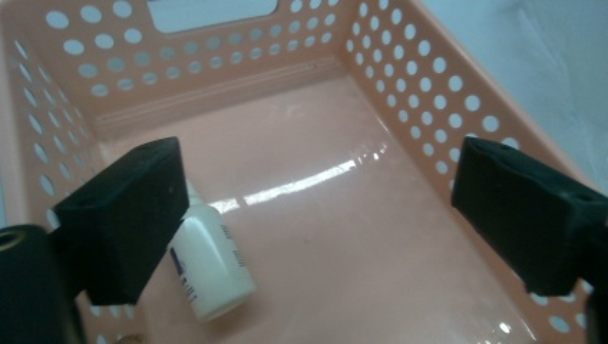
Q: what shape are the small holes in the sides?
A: they're round, lined up in rows.
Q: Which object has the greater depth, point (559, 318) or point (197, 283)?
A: Point (559, 318)
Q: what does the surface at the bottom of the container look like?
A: it's a smooth, shiny, peachy-pink floor with light reflecting off it.
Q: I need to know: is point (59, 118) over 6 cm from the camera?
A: Yes
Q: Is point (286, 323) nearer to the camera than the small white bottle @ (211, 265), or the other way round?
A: The small white bottle @ (211, 265)
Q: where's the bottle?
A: it's lying inside the basket, next to the left gripper finger.
